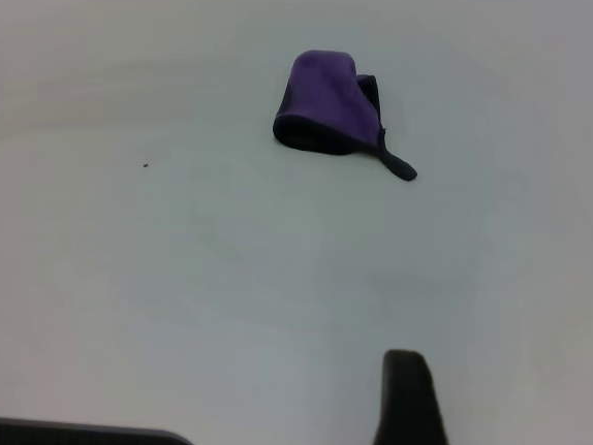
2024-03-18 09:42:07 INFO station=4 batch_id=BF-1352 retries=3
Q: From where this photo was taken, how far away is the white table at column 282, row 268?
A: 54.3 centimetres
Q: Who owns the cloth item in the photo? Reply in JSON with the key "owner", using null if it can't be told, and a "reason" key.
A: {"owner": null, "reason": "The photo doesn't show who owns it."}
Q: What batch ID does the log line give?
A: BF-1352
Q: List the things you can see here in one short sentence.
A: There is a crumpled purple and black cloth, a tiny dark speck, a pale flat surface, and dark shapes at the bottom edge.
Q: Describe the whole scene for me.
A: The camera looks down on a pale, mostly bare surface with a crumpled piece of fabric lying toward the top. Dark, blurry shapes poke in along the bottom edge, and one of them is probably part of the gripper.
